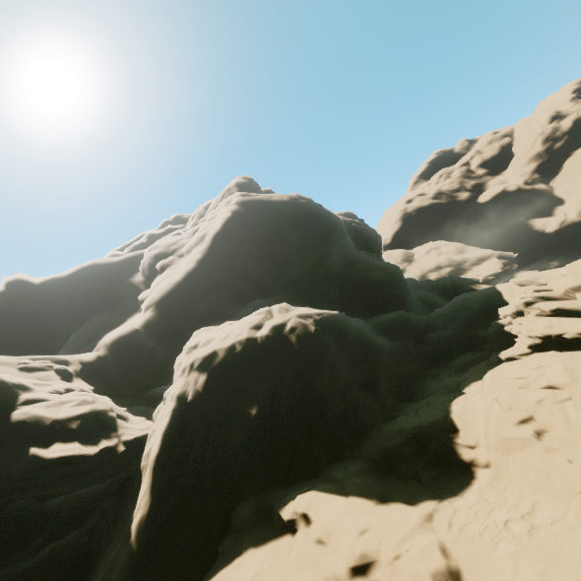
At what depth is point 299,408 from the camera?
39.8ft

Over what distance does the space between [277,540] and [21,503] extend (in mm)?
9901

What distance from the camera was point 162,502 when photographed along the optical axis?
1123 cm

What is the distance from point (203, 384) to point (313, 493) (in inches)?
259

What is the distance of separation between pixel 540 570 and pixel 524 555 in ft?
1.34

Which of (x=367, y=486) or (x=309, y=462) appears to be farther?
(x=309, y=462)

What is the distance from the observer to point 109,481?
13.7 m

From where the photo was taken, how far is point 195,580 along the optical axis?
32.1 feet

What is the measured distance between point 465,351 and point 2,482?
69.8 feet

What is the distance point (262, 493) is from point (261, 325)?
7037 mm

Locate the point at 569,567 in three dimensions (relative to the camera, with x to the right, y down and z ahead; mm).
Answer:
(5105, 5065, 5595)

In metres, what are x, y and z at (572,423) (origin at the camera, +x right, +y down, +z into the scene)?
(7.88, 3.73, 8.55)

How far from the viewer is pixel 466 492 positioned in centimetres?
852

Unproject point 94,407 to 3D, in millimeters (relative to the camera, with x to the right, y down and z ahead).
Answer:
(-8513, 5069, 13971)

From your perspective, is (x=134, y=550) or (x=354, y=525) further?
(x=134, y=550)

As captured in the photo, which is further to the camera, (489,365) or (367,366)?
(367,366)

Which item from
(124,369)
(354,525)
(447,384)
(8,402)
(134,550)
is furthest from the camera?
(124,369)

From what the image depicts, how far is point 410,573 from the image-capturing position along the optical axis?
20.2 feet

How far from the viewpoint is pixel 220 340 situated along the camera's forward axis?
15.6m

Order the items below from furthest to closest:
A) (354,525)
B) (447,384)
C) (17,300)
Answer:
(17,300) → (447,384) → (354,525)

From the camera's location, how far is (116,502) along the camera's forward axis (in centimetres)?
1376

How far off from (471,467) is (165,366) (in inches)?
697

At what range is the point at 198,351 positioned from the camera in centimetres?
1554
